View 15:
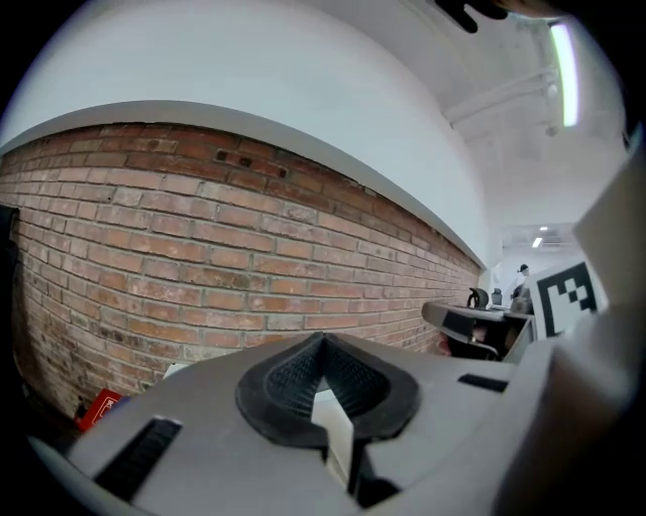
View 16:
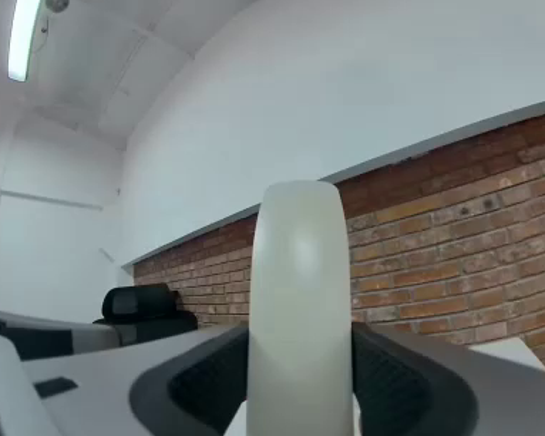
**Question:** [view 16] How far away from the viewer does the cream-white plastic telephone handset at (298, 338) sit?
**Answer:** around 8.5cm

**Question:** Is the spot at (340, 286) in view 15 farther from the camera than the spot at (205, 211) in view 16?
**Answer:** no

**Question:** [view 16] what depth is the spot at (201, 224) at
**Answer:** around 121.8cm

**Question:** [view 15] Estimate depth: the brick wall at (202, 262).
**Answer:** around 35.0cm

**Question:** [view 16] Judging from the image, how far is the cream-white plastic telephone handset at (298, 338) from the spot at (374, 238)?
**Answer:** around 75.1cm

